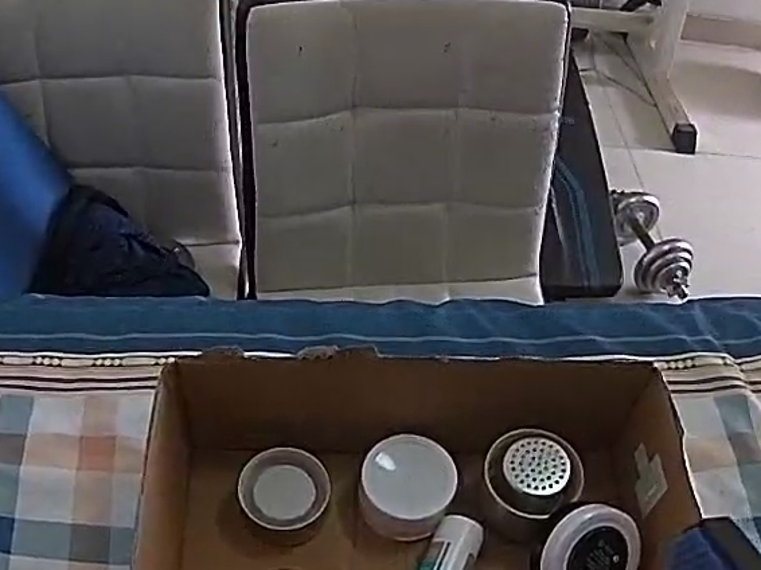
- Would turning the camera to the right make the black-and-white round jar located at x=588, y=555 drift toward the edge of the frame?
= no
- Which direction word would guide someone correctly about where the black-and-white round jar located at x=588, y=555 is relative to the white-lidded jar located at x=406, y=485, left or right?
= right
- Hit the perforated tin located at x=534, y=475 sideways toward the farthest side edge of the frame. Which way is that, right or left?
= left
